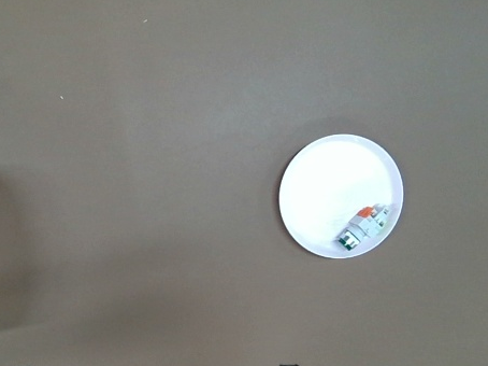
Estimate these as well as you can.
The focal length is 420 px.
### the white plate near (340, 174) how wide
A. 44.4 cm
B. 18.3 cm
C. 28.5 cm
B

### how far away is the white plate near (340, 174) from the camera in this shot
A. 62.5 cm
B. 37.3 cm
A

